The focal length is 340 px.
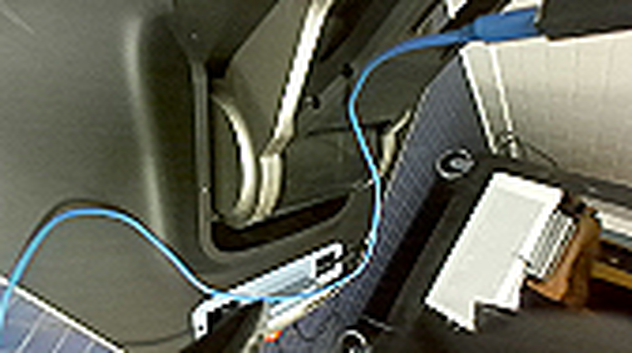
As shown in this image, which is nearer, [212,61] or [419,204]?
[212,61]

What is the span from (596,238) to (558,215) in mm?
312

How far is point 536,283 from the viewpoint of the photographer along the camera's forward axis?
1128 millimetres

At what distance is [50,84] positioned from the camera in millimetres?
232

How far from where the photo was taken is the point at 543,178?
115.8 centimetres

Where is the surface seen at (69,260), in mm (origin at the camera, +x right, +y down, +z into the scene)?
(-185, 57, 256)

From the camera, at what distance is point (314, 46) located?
21.9 cm

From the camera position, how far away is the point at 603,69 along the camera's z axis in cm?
101.7

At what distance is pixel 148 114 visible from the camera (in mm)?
274

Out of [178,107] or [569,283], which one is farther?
[569,283]

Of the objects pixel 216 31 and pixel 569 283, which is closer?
pixel 216 31

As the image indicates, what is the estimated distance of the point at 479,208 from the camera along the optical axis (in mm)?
1215

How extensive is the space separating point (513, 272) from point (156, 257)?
1.126 m

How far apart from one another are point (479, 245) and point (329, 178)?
103.7cm

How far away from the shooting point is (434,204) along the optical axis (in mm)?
1528

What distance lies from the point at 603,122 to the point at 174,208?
1488mm

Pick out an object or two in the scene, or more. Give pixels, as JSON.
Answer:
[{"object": "blue cable", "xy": [363, 140]}]

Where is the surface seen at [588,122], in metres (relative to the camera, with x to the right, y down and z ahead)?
(1.019, -0.236, 1.228)
